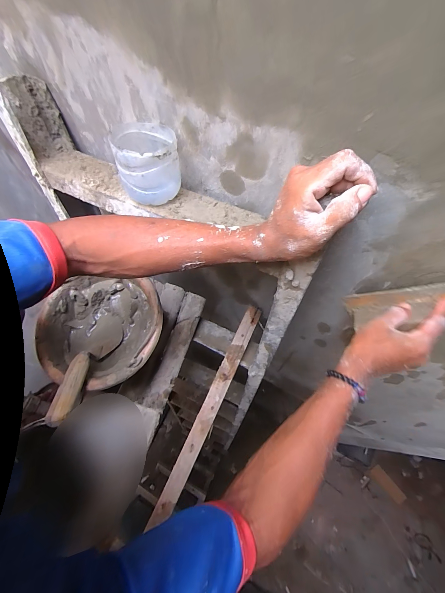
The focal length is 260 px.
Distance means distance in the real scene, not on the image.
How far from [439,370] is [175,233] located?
1.974 ft

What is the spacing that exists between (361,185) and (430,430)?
3.293 feet

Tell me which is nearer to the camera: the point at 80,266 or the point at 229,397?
the point at 80,266

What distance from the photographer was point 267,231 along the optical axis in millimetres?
272

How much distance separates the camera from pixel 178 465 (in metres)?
0.602

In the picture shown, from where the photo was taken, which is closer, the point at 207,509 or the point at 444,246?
the point at 207,509

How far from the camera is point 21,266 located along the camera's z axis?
0.262 metres

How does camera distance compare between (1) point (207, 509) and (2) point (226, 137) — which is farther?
(2) point (226, 137)

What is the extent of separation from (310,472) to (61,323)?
1.786 ft

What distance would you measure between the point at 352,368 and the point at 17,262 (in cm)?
40.4

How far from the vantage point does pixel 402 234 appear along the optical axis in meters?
0.323

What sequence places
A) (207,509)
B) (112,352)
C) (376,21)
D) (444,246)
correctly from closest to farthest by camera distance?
(376,21)
(207,509)
(444,246)
(112,352)

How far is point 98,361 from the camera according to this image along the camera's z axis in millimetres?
562

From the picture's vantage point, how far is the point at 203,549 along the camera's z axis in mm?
230

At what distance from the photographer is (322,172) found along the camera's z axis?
21.9cm

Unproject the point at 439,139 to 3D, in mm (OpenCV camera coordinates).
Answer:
(194, -139, 231)

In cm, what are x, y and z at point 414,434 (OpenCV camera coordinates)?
(71.4, 51.4, 96.5)

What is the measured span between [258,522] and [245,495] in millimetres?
30

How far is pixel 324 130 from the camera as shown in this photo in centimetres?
27.2

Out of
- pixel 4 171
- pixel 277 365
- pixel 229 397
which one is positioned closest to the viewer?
pixel 4 171

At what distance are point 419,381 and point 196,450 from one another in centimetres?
55.4

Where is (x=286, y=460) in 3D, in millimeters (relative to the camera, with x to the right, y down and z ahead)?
(75, 191, 303)

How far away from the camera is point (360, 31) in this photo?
0.202m
